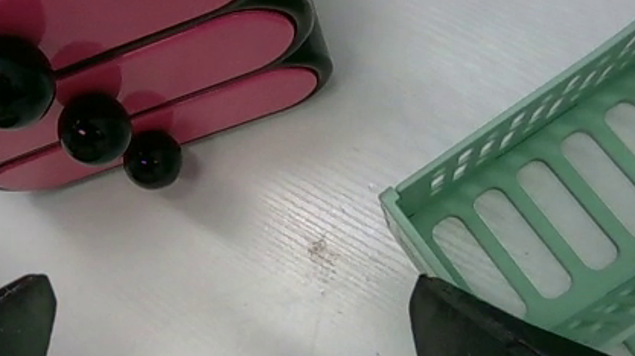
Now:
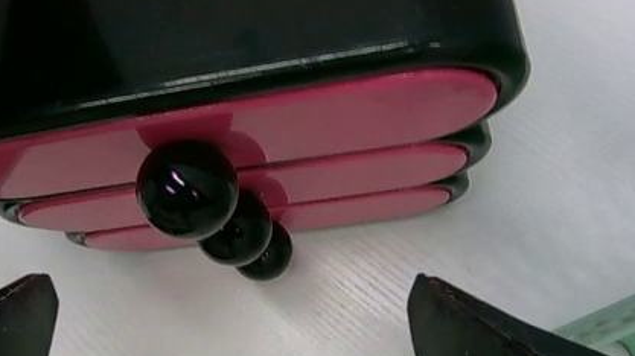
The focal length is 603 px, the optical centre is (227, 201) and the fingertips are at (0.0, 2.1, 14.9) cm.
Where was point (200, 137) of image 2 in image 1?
[5, 31]
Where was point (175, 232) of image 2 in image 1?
[3, 124]
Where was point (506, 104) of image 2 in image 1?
out of view
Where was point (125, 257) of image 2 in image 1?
[45, 196]
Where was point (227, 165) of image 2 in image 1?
[39, 55]
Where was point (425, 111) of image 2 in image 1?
out of view
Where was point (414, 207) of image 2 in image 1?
[291, 95]
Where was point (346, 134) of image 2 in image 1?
[147, 7]
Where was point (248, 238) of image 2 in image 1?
[108, 138]
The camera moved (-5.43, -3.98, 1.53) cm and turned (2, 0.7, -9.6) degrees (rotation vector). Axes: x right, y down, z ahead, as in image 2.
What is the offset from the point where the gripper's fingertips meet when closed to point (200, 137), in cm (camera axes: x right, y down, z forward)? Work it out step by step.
In image 1: (5, 31)
Lens distortion: small
Corrected for the turn = (5, 31) rotated by (-2, -0.7, 9.6) degrees = (29, 18)
Parallax in x = 29 - 200 = -171 px
Pixels from centre = 29 - 227 = -198 px
Depth = (focal length · move right - pixels from centre · move ahead) / parallax = (603 · (-5.43) - (-198) · 1.53) / (-171) = (-3274.29 - (-302.94)) / (-171) = -2971.35 / (-171) = 17.4 cm
Right of the camera = (x - centre x) · depth / focal length = (200 - 227) · 17.4 / 603 = -0.8 cm
Down from the camera = (y - centre y) · depth / focal length = (137 - 201) · 17.4 / 603 = -1.8 cm
From the fingertips = (right, down, depth) - fingertips = (-0.8, -1.8, 17.4) - (0.0, 2.1, 14.9) = (-0.8, -3.9, 2.5) cm
Would the fingertips close on that exact spot? no
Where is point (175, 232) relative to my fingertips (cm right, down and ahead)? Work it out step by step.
In image 1: (3, 124)
Lens distortion: small
Corrected for the turn = (3, 124) rotated by (-2, -0.7, 9.6) degrees = (10, 108)
Parallax in x = 10 - 175 = -165 px
Pixels from centre = 10 - 227 = -217 px
Depth = (focal length · move right - pixels from centre · move ahead) / parallax = (603 · (-5.43) - (-217) · 1.53) / (-165) = (-3274.29 - (-332.01)) / (-165) = -2942.28 / (-165) = 17.8 cm
Right of the camera = (x - centre x) · depth / focal length = (175 - 227) · 17.8 / 603 = -1.5 cm
Down from the camera = (y - centre y) · depth / focal length = (232 - 201) · 17.8 / 603 = 0.9 cm
From the fingertips = (right, down, depth) - fingertips = (-1.5, 0.9, 17.8) - (0.0, 2.1, 14.9) = (-1.5, -1.2, 2.9) cm
Would the fingertips close on that exact spot? no
